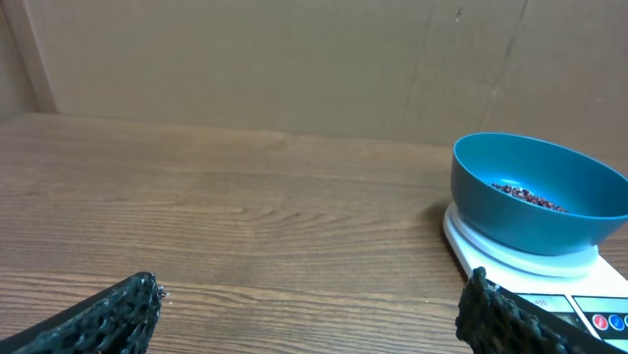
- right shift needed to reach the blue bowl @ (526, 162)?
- Yes
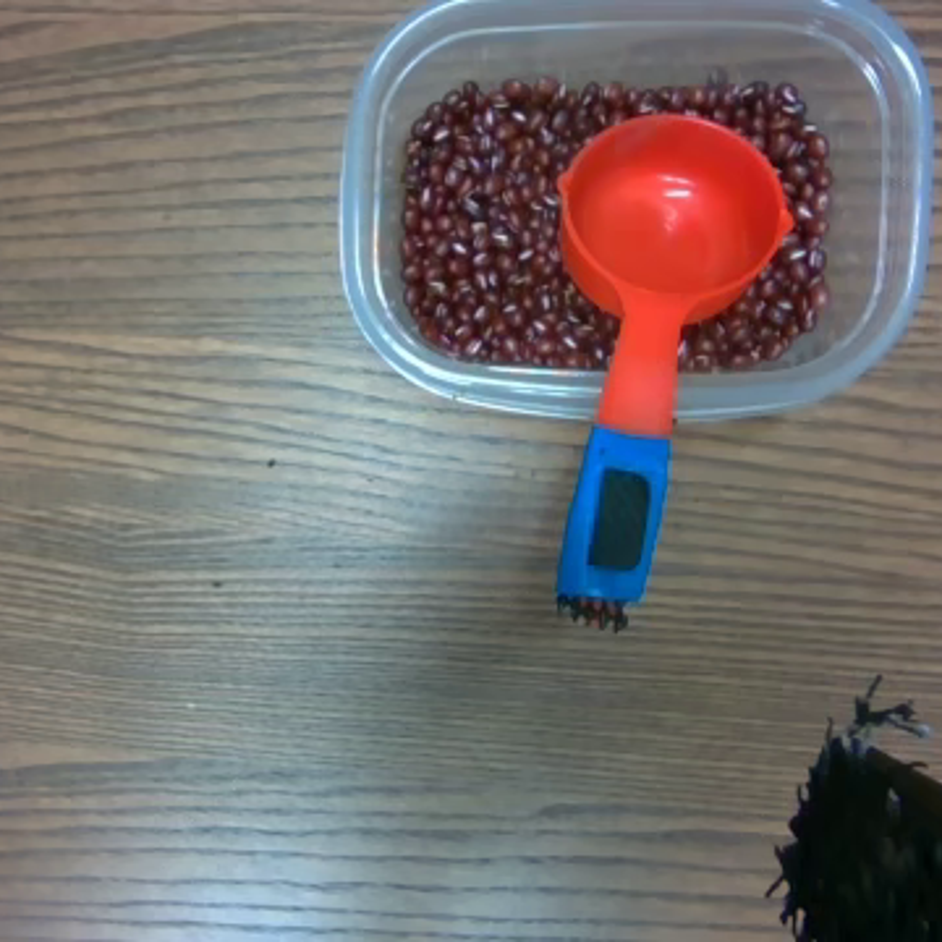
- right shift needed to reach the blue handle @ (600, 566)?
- Yes
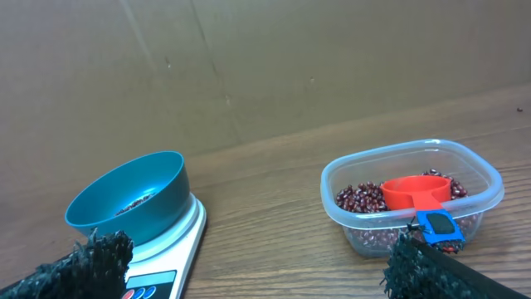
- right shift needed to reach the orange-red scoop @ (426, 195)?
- Yes
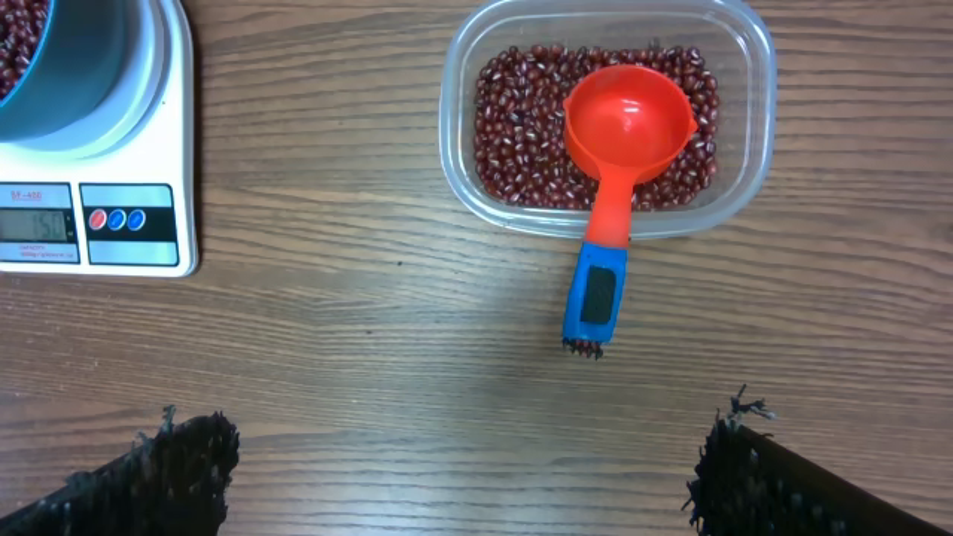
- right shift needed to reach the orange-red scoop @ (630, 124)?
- Yes
